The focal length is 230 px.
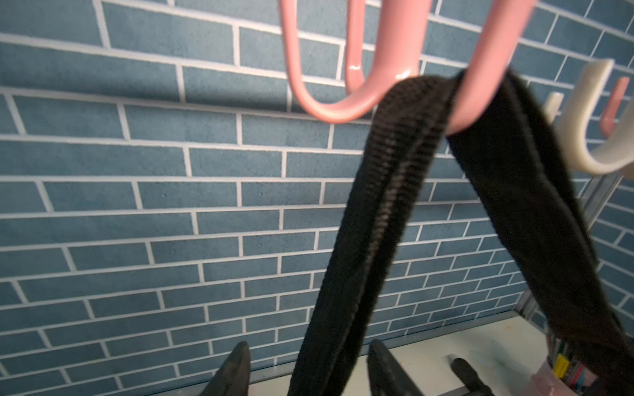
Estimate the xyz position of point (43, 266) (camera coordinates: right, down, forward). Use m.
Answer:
(-0.349, 0.082, 0.274)

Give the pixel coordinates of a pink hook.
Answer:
(343,111)

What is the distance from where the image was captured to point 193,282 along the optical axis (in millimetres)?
348

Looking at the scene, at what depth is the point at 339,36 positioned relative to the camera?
0.959ft

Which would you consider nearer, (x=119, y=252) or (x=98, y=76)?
(x=98, y=76)

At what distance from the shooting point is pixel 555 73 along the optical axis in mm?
412

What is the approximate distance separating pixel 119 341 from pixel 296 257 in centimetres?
30.7

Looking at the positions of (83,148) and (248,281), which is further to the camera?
(248,281)

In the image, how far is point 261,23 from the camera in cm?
26.3

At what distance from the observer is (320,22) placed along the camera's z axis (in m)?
0.281

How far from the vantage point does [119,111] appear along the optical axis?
25.0 centimetres

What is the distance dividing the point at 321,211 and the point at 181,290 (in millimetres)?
250

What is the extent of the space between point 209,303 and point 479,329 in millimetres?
692

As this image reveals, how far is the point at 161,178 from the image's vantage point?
11.25 inches

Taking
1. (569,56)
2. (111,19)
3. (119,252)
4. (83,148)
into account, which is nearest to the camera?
(111,19)

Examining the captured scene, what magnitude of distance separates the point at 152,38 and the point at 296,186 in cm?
22.2

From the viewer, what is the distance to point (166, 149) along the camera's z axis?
276 mm

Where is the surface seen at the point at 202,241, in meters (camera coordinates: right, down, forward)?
(-0.170, 0.061, 0.330)
